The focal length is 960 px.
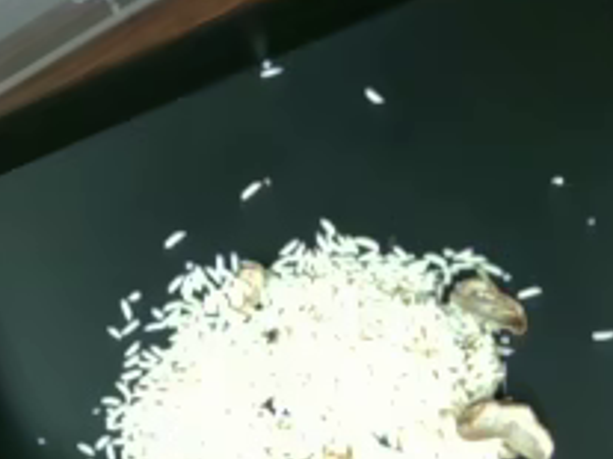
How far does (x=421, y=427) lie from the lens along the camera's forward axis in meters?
0.283

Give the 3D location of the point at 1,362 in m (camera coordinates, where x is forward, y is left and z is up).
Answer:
(0.288, 0.095, -0.041)

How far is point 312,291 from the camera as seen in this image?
0.932ft

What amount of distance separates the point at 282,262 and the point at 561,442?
0.318 ft

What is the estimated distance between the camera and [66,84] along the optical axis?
25.9cm

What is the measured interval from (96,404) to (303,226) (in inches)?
3.29

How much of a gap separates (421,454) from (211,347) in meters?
0.069

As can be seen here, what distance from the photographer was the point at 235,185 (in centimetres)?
28.5

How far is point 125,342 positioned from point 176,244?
34 millimetres

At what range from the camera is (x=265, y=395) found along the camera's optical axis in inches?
11.17

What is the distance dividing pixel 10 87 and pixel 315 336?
0.116 m

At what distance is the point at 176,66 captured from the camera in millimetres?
274

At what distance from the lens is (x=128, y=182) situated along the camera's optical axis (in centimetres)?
28.5

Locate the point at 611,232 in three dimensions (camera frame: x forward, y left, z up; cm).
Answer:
(28.5, -8.4, -0.2)

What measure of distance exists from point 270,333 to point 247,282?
0.65 inches

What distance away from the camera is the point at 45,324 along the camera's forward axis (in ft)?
0.943

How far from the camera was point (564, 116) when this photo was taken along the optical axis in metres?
0.283

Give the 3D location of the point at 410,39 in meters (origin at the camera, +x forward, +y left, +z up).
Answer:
(0.282, -0.027, 0.052)
